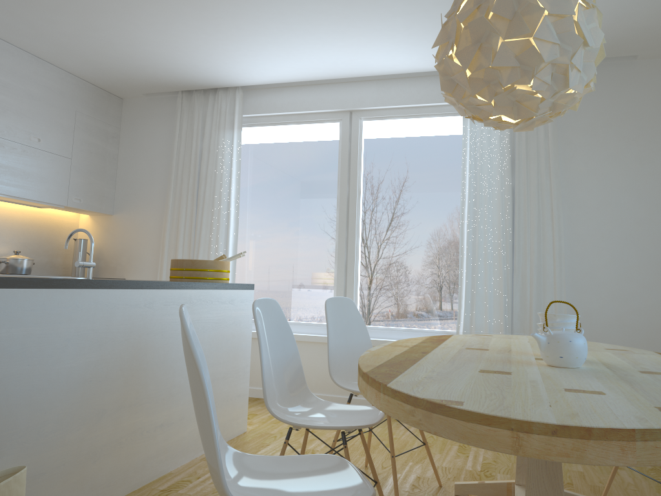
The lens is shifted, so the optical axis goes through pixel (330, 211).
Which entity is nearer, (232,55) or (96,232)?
(232,55)

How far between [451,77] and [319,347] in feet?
9.98

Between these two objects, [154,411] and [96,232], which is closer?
[154,411]

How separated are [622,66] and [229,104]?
3.24 m

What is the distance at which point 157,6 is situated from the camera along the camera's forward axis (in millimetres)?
3682

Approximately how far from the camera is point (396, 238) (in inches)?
186

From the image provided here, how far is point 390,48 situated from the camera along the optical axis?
421 centimetres

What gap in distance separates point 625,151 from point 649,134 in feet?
0.68

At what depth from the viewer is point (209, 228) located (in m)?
5.05

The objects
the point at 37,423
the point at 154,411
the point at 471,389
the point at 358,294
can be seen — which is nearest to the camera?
the point at 471,389

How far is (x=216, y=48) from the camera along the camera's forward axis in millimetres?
4315

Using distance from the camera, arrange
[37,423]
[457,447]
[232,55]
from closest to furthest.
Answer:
[37,423]
[457,447]
[232,55]

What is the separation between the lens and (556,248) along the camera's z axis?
13.7 ft

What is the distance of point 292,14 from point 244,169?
6.00 feet

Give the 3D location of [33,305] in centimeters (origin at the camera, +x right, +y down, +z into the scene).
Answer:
(-107, 34, 206)

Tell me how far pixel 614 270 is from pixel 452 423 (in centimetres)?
346

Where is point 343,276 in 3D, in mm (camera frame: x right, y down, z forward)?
(105, 542, 4780)

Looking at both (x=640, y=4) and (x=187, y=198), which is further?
(x=187, y=198)

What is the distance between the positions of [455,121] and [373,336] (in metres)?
1.88

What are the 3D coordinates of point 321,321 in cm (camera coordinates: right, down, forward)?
(-8, 92, 482)

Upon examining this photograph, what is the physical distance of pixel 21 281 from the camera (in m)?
2.01

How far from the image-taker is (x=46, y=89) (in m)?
4.71

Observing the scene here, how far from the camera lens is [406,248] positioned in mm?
4683
